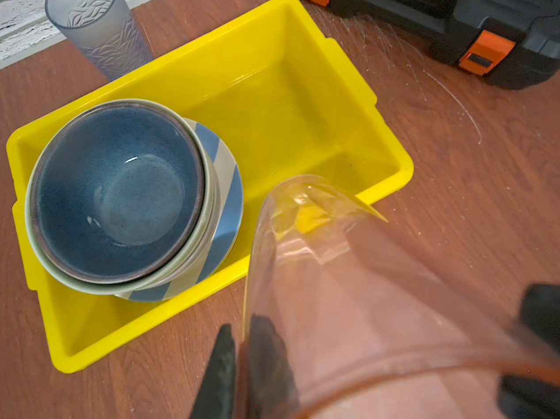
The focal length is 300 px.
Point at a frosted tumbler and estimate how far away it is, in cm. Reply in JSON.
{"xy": [101, 23], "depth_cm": 33.0}
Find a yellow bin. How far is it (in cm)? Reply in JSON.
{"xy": [267, 74], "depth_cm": 43.5}
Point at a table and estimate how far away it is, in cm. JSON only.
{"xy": [520, 189], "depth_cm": 36.2}
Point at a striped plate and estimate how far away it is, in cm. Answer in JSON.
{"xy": [225, 221], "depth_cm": 28.5}
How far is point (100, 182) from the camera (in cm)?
29.5
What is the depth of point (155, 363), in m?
0.339
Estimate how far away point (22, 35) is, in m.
0.504
